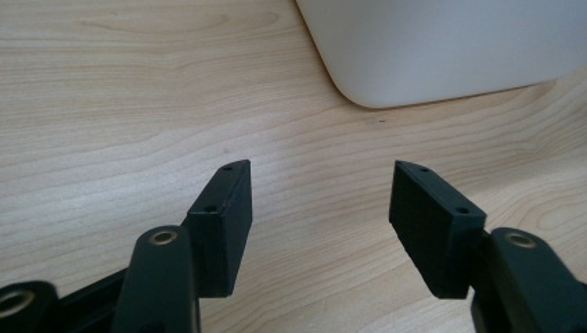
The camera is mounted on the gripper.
depth of the spot at x=298, y=214 roughly 180 mm
Where along the depth axis is the spot at x=334, y=235, counting from the camera? roughly 179 mm
Find the distance between the spot at x=395, y=45 and the spot at x=298, y=214. roughly 110 mm
checking depth order, the spot at x=342, y=138 or the spot at x=75, y=307 nearer the camera? the spot at x=75, y=307
